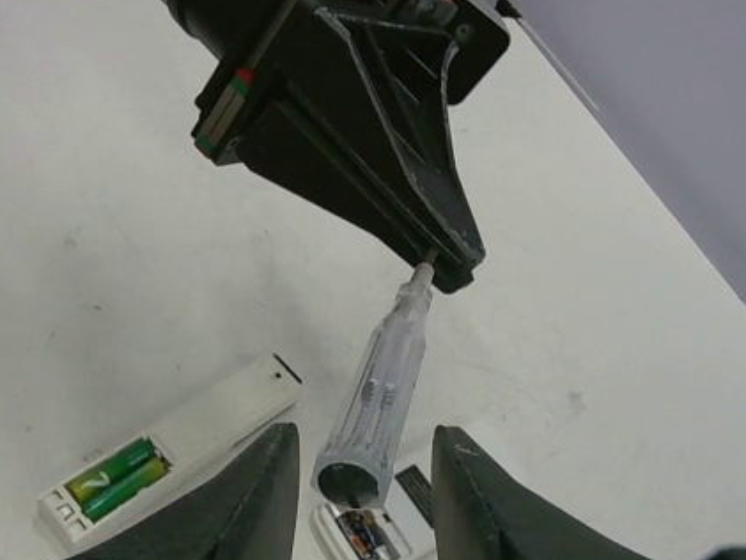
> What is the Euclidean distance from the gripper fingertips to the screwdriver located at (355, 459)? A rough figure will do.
0.03m
